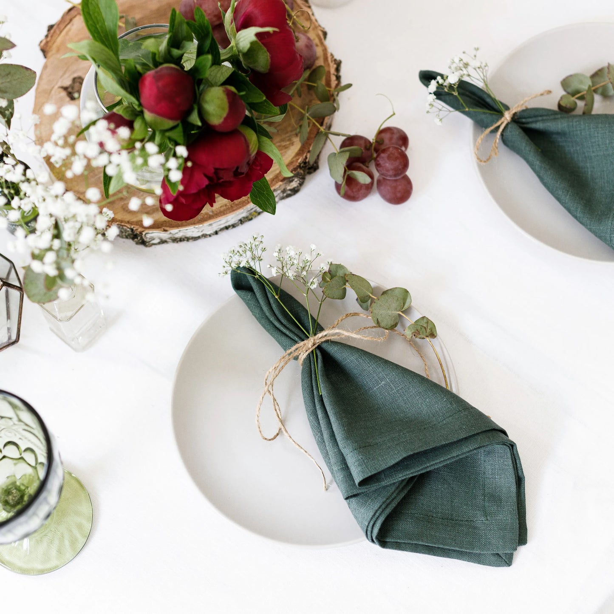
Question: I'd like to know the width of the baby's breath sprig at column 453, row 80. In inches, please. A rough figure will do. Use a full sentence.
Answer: A gripper closing on the baby's breath sprig at column 453, row 80 needs an opening of about 2 inches.

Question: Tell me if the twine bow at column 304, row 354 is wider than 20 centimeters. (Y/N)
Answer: N

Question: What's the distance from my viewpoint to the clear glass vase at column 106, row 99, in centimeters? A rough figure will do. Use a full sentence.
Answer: Along the camera's viewing axis, the clear glass vase at column 106, row 99 is 57 centimeters out.

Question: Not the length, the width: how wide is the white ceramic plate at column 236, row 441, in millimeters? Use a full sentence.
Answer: The width of the white ceramic plate at column 236, row 441 is 213 millimeters.

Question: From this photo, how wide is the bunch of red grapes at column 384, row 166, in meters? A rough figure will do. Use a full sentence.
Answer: A gripper closing on the bunch of red grapes at column 384, row 166 needs an opening of about 0.06 meters.

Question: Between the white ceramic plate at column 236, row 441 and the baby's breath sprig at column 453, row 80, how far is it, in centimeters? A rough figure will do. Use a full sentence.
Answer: Between the baby's breath sprig at column 453, row 80 and the white ceramic plate at column 236, row 441, the distance is 32 centimeters.

